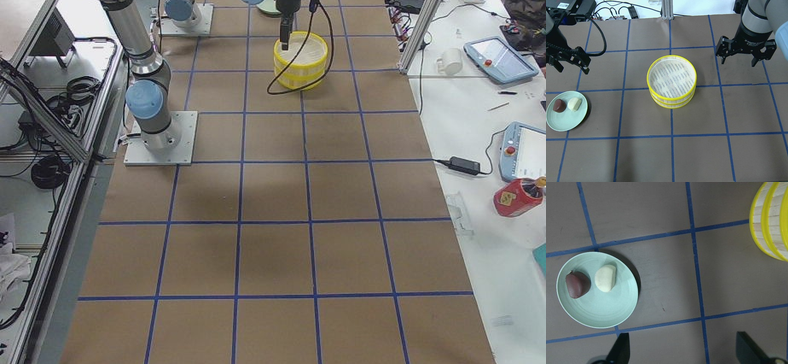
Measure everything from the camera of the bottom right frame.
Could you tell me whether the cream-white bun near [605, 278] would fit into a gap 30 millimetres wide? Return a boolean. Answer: False
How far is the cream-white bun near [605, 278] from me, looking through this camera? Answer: Approximately 405 millimetres
